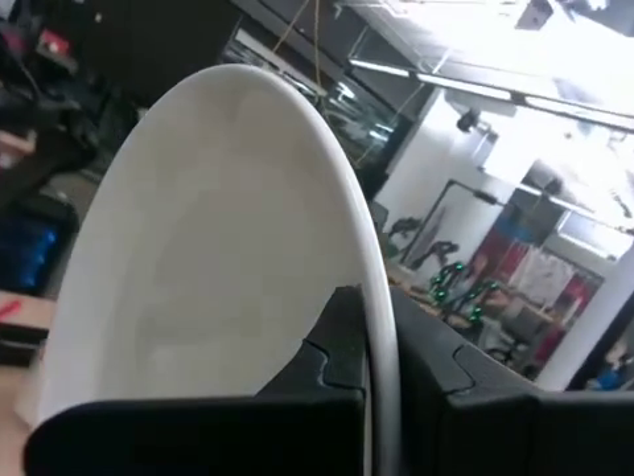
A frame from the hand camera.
Q: Estimate how far from the lens the surface at (x=164, y=35) is. I need it in m.
A: 4.52 m
Q: Is the surface at (x=476, y=107) nearer to the camera than the surface at (x=103, y=224), or the other way round?
A: the surface at (x=103, y=224)
Q: What's the camera's distance to the surface at (x=163, y=229) in m?
A: 0.18 m
Q: how about the surface at (x=532, y=230), is it farther than 6.2 m from the camera
A: no
